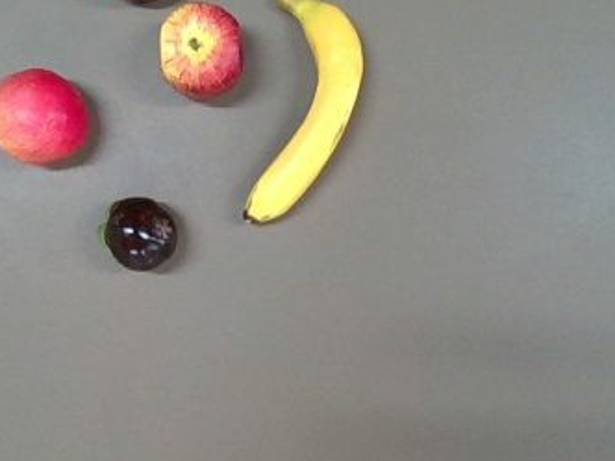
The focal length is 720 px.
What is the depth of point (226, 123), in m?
0.61
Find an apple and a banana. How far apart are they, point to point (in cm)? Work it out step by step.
Apple: at (200, 49), depth: about 54.5 cm
Banana: at (332, 97), depth: about 56.9 cm
Difference across the image: about 10.7 cm
Depth difference = 56.9 - 54.5 = 2.4 cm
Distance = sqrt(difference across the image^2 + depth difference^2) = sqrt(10.7^2 + 2.4^2) = 11.0 cm
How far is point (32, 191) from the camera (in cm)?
63.1
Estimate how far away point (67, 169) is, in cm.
62.7
